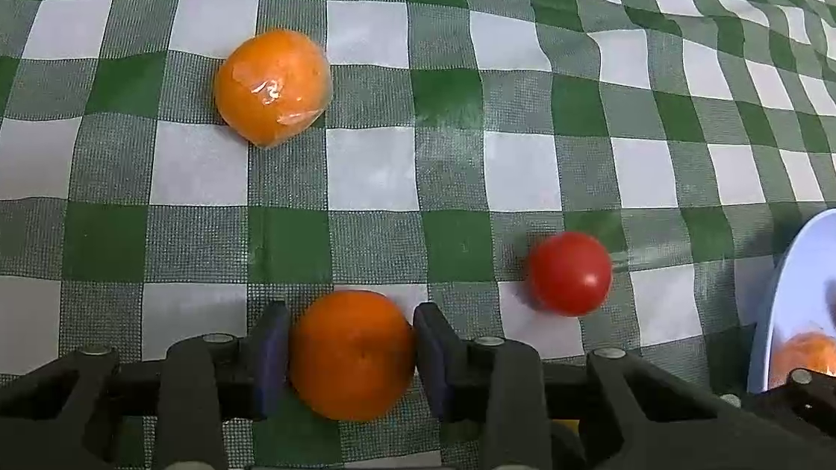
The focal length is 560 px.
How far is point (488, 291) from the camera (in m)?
0.185
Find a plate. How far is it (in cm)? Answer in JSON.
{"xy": [819, 265], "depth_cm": 20.6}
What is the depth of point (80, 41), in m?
0.187
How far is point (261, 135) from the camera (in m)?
0.172
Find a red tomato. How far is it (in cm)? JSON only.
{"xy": [569, 284], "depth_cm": 17.5}
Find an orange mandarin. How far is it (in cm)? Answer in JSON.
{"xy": [353, 353], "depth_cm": 13.3}
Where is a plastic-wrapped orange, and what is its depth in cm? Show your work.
Location: (272, 98)
Edges: (236, 48), (311, 123)
Size in pixels = √((311 - 236)² + (123 - 48)²) = 106 px
Actual size ≈ 3.4 cm
Depth = focal length × actual size / size in pixels = 560 × 3.4 / 106 = 18.0 cm
